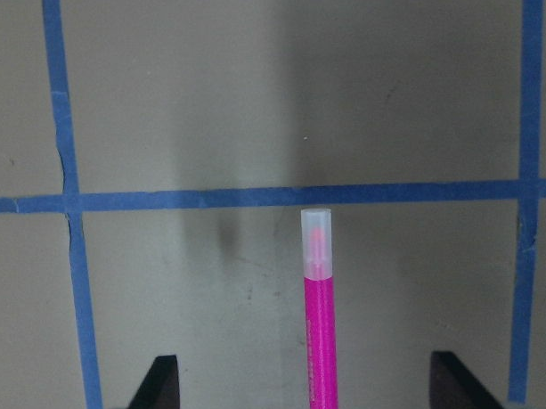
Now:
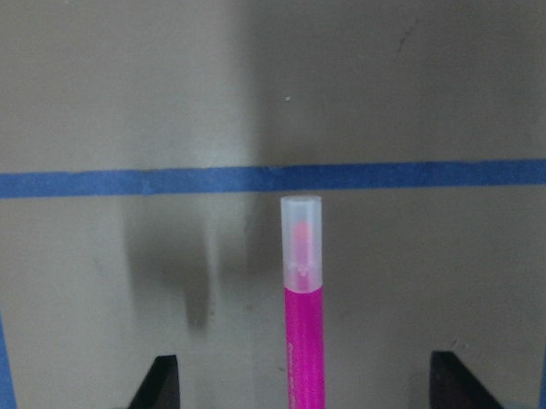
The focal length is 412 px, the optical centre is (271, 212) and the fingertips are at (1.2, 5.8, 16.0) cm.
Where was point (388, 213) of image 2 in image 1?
[382, 221]
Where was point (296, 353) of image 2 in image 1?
[313, 327]
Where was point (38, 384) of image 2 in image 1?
[116, 353]
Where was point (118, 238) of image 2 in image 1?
[181, 241]
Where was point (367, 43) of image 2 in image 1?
[362, 97]
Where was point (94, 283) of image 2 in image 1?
[162, 275]
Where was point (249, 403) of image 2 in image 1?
[277, 369]
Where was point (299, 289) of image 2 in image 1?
[315, 277]
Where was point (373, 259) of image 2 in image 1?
[372, 257]
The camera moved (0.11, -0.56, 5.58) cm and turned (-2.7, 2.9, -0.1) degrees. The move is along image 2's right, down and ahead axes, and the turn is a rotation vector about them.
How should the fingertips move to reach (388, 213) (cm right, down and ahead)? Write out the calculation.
Same point in image 1: (382, 221)
Lens distortion: small
With the camera's turn undone = (382, 221) rotated by (2.7, -2.9, 0.1) degrees = (360, 202)
Shift in x = 360 - 388 = -28 px
Pixels from centre = 360 - 271 = 89 px
Depth = (focal length · move right - pixels from centre · move ahead) / shift = (412 · 0.11 - 89 · 5.58) / (-28) = (45.32 - 496.62) / (-28) = -451.3 / (-28) = 16.1 cm
Right of the camera = (x - centre x) · depth / focal length = (388 - 271) · 16.1 / 412 = 4.6 cm
Down from the camera = (y - centre y) · depth / focal length = (213 - 212) · 16.1 / 412 = 0.0 cm
From the fingertips = (right, down, depth) - fingertips = (4.6, 0.0, 16.1) - (1.2, 5.8, 16.0) = (3.4, -5.8, 0.1) cm
Between the fingers? no
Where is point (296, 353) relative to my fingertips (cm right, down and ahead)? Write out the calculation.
Same point in image 1: (313, 327)
Lens distortion: small
With the camera's turn undone = (313, 327) rotated by (2.7, -2.9, 0.1) degrees = (291, 306)
Shift in y = 306 - 353 = -47 px
Pixels from centre = 306 - 212 = 94 px
Depth = (focal length · move down - pixels from centre · move ahead) / shift = (412 · (-0.56) - 94 · 5.58) / (-47) = (-230.72 - 524.52) / (-47) = -755.24 / (-47) = 16.1 cm
Right of the camera = (x - centre x) · depth / focal length = (296 - 271) · 16.1 / 412 = 1.0 cm
Down from the camera = (y - centre y) · depth / focal length = (353 - 212) · 16.1 / 412 = 5.5 cm
From the fingertips = (right, down, depth) - fingertips = (1.0, 5.5, 16.1) - (1.2, 5.8, 16.0) = (-0.2, -0.3, 0.1) cm
Between the fingers? yes
